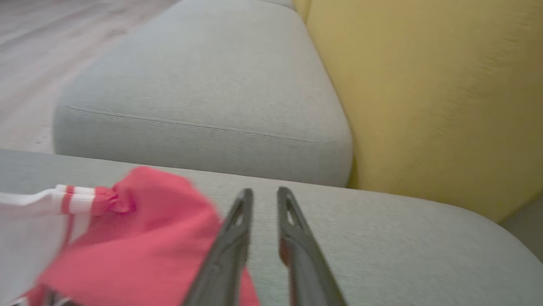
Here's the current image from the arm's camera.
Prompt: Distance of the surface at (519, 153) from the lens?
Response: 35.5 cm

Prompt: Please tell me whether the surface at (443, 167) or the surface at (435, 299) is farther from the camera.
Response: The surface at (443, 167)

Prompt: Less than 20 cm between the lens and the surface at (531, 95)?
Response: No

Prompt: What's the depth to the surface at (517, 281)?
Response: 23.9 cm

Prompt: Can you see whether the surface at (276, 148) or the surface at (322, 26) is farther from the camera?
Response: The surface at (322, 26)

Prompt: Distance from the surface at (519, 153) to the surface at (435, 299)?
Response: 29.9 cm

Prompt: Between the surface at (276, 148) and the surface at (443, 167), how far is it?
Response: 26.4 cm

